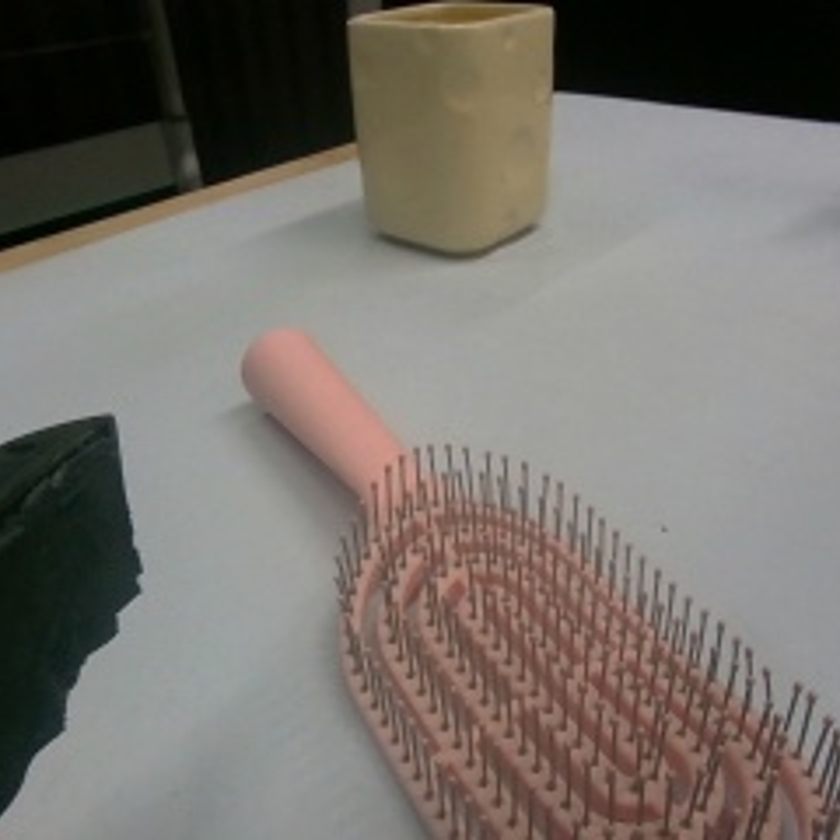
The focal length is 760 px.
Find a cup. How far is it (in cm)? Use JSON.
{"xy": [449, 61], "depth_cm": 34.4}
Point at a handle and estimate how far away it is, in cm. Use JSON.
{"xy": [299, 386], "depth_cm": 25.2}
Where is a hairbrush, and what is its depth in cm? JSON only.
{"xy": [575, 715], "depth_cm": 16.3}
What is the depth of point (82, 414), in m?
0.291
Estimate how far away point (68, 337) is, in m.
0.348
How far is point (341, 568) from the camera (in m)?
0.216
